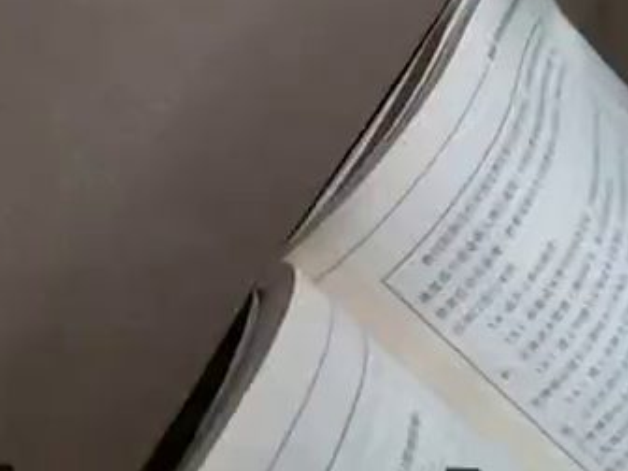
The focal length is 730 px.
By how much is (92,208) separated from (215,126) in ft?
0.141

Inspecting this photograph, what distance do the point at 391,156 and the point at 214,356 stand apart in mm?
69

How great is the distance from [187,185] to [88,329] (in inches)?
1.81

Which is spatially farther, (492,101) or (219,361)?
(492,101)

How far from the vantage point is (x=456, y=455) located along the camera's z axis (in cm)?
17.8

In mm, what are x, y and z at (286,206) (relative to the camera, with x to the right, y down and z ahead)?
(-8, -8, 205)

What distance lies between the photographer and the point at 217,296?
0.615 feet

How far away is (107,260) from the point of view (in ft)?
0.573

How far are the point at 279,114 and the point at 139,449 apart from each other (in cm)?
10.0

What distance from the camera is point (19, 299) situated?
0.531 feet

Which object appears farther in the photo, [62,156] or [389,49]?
[389,49]

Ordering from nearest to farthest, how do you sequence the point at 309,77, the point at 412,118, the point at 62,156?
1. the point at 62,156
2. the point at 412,118
3. the point at 309,77

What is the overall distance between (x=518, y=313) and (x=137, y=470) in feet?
0.363

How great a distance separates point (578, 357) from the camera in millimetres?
212

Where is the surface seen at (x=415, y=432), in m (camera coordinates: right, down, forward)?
(0.024, 0.046, 0.171)

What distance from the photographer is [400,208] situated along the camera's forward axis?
19.3 centimetres

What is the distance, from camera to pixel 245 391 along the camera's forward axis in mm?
145

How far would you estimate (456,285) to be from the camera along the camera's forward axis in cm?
19.9

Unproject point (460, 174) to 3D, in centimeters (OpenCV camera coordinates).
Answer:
(4.0, -1.6, 20.0)

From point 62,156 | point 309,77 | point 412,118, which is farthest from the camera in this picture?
point 309,77

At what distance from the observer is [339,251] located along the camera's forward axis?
0.191 metres

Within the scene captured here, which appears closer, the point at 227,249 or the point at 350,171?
the point at 227,249
